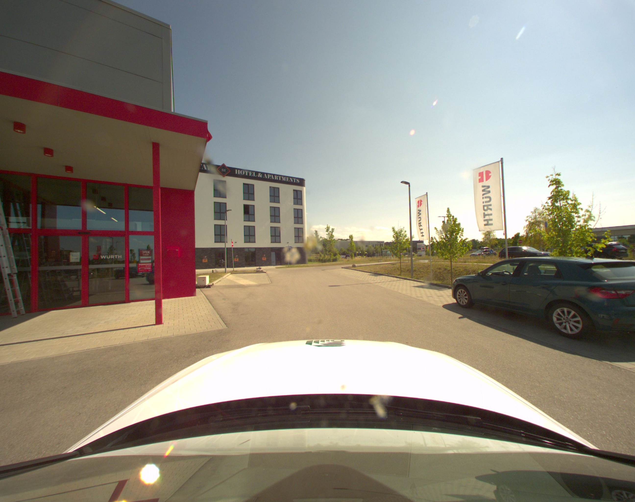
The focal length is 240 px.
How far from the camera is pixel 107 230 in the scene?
7.85 metres

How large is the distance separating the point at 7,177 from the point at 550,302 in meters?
14.5

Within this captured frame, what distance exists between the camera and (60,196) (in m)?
9.18

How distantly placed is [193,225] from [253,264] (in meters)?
27.8

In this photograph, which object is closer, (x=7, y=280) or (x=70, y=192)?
(x=7, y=280)

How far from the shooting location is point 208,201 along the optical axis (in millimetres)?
32674

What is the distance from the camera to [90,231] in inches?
299

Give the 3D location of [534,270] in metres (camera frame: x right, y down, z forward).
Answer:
(4.68, 0.45, 5.22)

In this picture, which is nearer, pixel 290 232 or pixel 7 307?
pixel 7 307

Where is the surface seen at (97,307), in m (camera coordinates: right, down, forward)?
(-6.98, 1.78, 7.38)

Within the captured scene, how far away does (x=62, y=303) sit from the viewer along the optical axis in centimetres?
727

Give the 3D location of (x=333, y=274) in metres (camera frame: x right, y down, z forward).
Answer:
(0.94, 2.00, 19.60)

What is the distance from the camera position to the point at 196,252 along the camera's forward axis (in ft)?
30.0

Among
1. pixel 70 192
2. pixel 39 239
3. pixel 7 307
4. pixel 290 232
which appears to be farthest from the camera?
pixel 290 232

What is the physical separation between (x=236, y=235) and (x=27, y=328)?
30.3m

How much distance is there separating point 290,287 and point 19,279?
27.7 feet

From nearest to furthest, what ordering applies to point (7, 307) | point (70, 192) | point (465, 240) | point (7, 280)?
1. point (7, 280)
2. point (7, 307)
3. point (70, 192)
4. point (465, 240)

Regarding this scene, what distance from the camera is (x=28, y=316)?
634cm

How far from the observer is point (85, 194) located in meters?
9.01

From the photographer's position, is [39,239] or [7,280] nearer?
[7,280]

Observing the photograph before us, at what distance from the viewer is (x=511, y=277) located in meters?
5.36

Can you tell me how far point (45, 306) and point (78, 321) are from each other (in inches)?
115

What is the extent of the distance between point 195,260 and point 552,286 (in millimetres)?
10271
